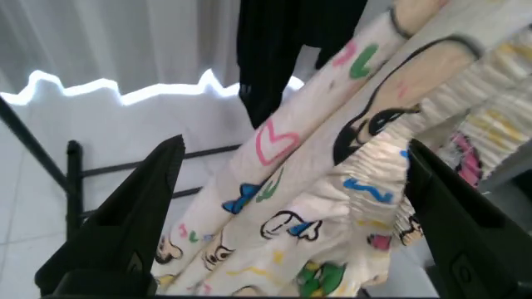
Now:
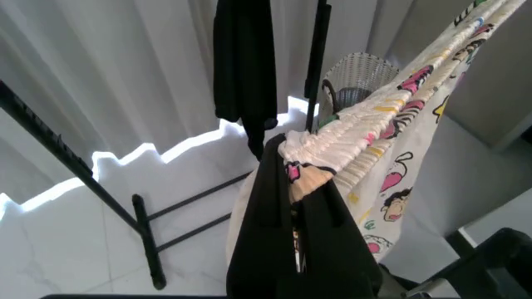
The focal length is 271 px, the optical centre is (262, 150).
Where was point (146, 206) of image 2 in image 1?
[84, 158]
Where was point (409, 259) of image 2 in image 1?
[383, 285]
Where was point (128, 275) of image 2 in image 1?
[34, 240]
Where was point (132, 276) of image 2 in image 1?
[40, 242]
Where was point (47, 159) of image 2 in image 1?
out of view
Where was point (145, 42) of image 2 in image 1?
out of view
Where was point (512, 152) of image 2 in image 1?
[501, 191]
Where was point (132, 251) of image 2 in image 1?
[49, 210]
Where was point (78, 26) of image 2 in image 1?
out of view
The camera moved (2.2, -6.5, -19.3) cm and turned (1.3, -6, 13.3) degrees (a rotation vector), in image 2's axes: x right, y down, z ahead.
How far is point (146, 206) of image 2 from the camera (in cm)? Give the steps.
In image 1: (84, 158)
Lens distortion: small
With the camera's turn undone = (84, 158) rotated by (-1.3, 6, -13.3) degrees = (128, 199)
Disparity in x = 128 - 146 = -18 px
Pixels from centre = 128 - 262 = -134 px
Depth = (focal length * move right - pixels from centre * move ahead) / disparity = (271 * 2.2 - (-134) * (-19.3)) / (-18) = (596.2 - 2586.2) / (-18) = -1990 / (-18) = 110.6 cm
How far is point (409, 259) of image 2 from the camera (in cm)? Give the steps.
In image 1: (383, 285)
Lens distortion: small
With the camera's turn undone = (383, 285) rotated by (-1.3, 6, -13.3) degrees = (452, 264)
Disparity in x = 452 - 409 = 43 px
Pixels from centre = 452 - 262 = 190 px
Depth = (focal length * move right - pixels from centre * move ahead) / disparity = (271 * 2.2 - 190 * (-19.3)) / 43 = (596.2 - (-3667)) / 43 = 4263.2 / 43 = 99.1 cm
